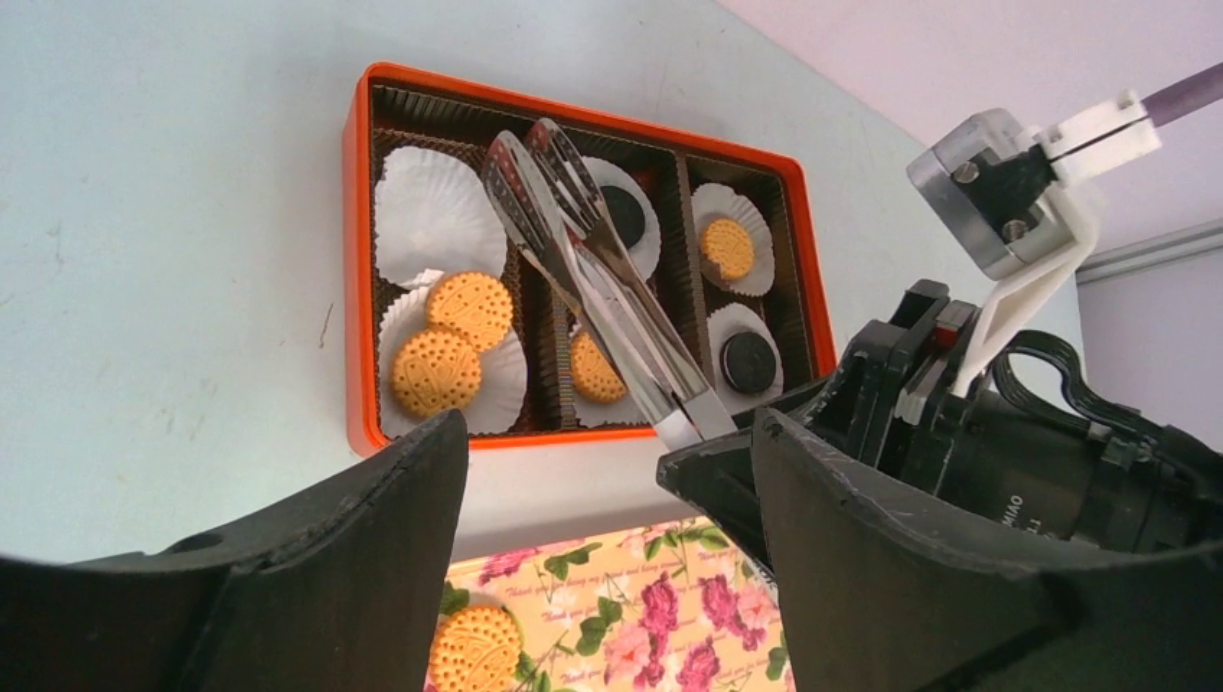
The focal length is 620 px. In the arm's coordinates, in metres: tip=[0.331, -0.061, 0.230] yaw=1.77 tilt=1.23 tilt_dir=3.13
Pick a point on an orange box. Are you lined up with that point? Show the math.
Orange box: at (418, 85)
Going straight down, the gripper lands at: (400, 481)
Gap right in the image ≈ -0.021 m, after correcting for the viewing angle (in raw pixels, the point is right of the landing spot)
Gap up in the image ≈ 0.214 m
Image right, in the arm's axes = (cos(yaw), sin(yaw)) = (cos(1.77), sin(1.77)) = (-0.198, 0.980)
Image up, in the arm's axes = (-sin(yaw), cos(yaw)) = (-0.980, -0.198)
Move = gap right × image right + gap up × image up = -0.021 × (-0.198, 0.980) + 0.214 × (-0.980, -0.198) = (-0.206, -0.063) m
New position = tip + move = (0.331, -0.061) + (-0.206, -0.063) = (0.125, -0.124) m
Length of the move = √((-0.206)² + (-0.063)²) = 0.215 m
Lined up (within 0.02 m)? 0.215 ≥ 0.02, so no
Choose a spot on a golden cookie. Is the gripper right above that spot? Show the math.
Golden cookie: at (469, 306)
Going straight down, the gripper lands at: (400, 481)
Gap right in the image ≈ 0.024 m
Gap up in the image ≈ 0.098 m
Image right, in the arm's axes = (cos(yaw), sin(yaw)) = (cos(1.77), sin(1.77)) = (-0.198, 0.980)
Image up, in the arm's axes = (-sin(yaw), cos(yaw)) = (-0.980, -0.198)
Move = gap right × image right + gap up × image up = 0.024 × (-0.198, 0.980) + 0.098 × (-0.980, -0.198) = (-0.101, 0.004) m
New position = tip + move = (0.331, -0.061) + (-0.101, 0.004) = (0.230, -0.057) m
Length of the move = √((-0.101)² + 0.004²) = 0.101 m
Lined up (within 0.02 m)? 0.101 ≥ 0.02, so no
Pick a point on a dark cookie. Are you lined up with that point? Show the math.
Dark cookie: at (749, 361)
Going straight down, the gripper lands at: (400, 481)
Gap right in the image ≈ 0.241 m
Gap up in the image ≈ 0.097 m
Image right, in the arm's axes = (cos(yaw), sin(yaw)) = (cos(1.77), sin(1.77)) = (-0.198, 0.980)
Image up, in the arm's axes = (-sin(yaw), cos(yaw)) = (-0.980, -0.198)
Move = gap right × image right + gap up × image up = 0.241 × (-0.198, 0.980) + 0.097 × (-0.980, -0.198) = (-0.143, 0.217) m
New position = tip + move = (0.331, -0.061) + (-0.143, 0.217) = (0.188, 0.156) m
Length of the move = √((-0.143)² + 0.217²) = 0.260 m
Lined up (within 0.02 m)? 0.260 ≥ 0.02, so no
